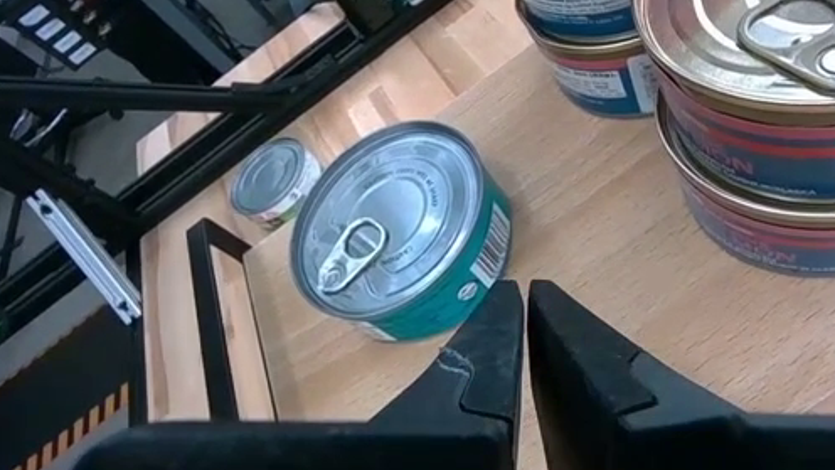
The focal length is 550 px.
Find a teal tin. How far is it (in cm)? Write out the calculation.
Position in the image: (399, 253)
Opposite edges: (338, 316), (473, 150)
Size in the image = √((473 − 338)² + (316 − 150)²) = 214 px
True size ≈ 7.9 cm
Depth = focal length × true size / size in the image = 550 × 7.9 / 214 = 20.3 cm
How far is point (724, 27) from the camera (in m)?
0.122
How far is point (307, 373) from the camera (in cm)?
22.8
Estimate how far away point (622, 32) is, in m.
0.180
